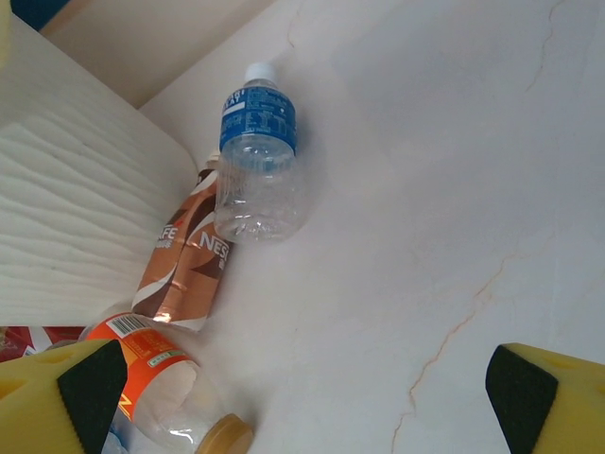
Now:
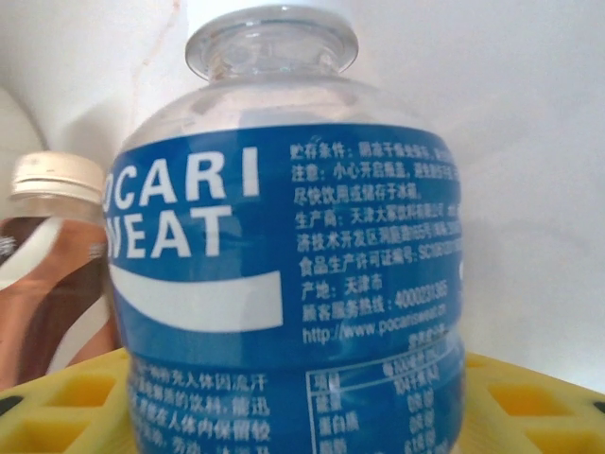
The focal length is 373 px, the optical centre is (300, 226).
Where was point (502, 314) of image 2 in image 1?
[386, 191]
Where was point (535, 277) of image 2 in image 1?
[397, 176]
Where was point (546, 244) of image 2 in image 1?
[400, 164]
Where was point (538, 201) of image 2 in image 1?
[396, 150]
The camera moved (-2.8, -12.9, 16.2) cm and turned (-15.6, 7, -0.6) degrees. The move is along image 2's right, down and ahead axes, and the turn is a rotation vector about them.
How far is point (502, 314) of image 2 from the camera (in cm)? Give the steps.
In image 1: (386, 191)
Lens distortion: small
Corrected for the turn = (386, 191) rotated by (15.6, -7, 0.6) degrees = (344, 86)
Disparity in y = 86 - 314 = -228 px
Pixels from centre = 86 - 226 = -140 px
Depth = (focal length × move down - pixels from centre × move ahead) / disparity = (373 × (-12.9) - (-140) × 16.2) / (-228) = (-4811.7 - (-2268)) / (-228) = -2543.7 / (-228) = 11.2 cm
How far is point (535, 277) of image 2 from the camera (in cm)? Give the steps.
In image 1: (397, 176)
Lens distortion: small
Corrected for the turn = (397, 176) rotated by (15.6, -7, 0.6) degrees = (356, 69)
Disparity in y = 69 - 277 = -208 px
Pixels from centre = 69 - 226 = -157 px
Depth = (focal length × move down - pixels from centre × move ahead) / disparity = (373 × (-12.9) - (-157) × 16.2) / (-208) = (-4811.7 - (-2543.4)) / (-208) = -2268.3 / (-208) = 10.9 cm
